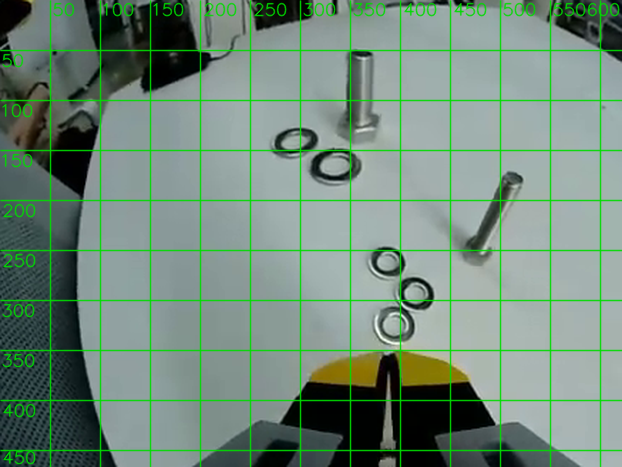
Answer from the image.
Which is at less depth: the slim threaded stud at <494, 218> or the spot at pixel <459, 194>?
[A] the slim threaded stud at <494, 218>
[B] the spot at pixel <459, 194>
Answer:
A
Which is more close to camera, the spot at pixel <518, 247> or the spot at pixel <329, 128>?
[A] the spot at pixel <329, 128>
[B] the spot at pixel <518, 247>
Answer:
B
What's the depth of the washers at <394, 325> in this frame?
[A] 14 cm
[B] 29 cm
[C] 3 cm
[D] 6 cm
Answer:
A
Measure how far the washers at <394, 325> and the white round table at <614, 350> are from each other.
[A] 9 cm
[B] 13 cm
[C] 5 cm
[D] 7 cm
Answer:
B
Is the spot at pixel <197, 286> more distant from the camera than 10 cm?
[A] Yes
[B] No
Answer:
A
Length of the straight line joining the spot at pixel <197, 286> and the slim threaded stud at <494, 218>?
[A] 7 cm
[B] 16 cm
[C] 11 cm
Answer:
B
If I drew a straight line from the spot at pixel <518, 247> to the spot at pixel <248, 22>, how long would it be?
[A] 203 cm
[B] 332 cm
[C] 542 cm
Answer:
A
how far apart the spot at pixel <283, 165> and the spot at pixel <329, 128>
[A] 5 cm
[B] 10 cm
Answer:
A
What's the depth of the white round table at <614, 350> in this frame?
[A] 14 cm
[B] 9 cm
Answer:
B
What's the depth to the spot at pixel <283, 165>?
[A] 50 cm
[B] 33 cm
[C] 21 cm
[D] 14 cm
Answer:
C
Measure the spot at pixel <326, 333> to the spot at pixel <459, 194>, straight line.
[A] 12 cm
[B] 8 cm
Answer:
A
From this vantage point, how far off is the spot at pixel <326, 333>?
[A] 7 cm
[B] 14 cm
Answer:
B
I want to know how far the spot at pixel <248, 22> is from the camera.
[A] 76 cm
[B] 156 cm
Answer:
B
